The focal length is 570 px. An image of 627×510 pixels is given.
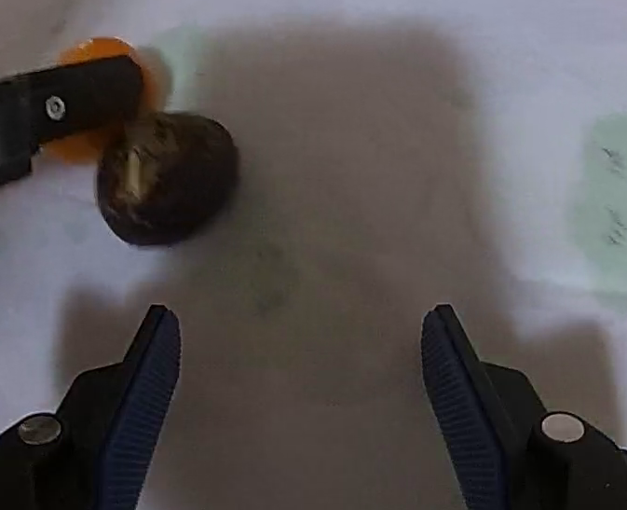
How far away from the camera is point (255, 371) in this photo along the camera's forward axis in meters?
0.133

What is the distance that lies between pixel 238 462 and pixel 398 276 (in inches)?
2.30

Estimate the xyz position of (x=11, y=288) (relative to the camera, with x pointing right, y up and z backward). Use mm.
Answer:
(-91, -13, -157)

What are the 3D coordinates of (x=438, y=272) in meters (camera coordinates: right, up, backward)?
(0.030, -0.005, -0.138)

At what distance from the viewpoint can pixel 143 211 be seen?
0.141 meters

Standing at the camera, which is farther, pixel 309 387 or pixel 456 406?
pixel 309 387

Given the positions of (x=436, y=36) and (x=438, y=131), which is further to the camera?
(x=436, y=36)

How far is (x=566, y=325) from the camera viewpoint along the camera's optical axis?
125 mm

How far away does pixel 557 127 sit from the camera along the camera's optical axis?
0.153 meters

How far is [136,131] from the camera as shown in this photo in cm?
14.8

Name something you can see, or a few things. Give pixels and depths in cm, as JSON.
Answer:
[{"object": "dark fruit", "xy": [166, 178], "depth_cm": 14.1}]

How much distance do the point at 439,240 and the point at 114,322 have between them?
0.088 metres

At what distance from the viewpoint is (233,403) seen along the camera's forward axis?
13.0 cm

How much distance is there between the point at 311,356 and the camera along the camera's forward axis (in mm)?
133

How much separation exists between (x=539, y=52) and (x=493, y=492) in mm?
145

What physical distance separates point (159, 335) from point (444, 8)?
0.150 m

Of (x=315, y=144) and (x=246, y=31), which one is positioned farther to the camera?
(x=246, y=31)

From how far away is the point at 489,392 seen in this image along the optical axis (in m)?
0.090
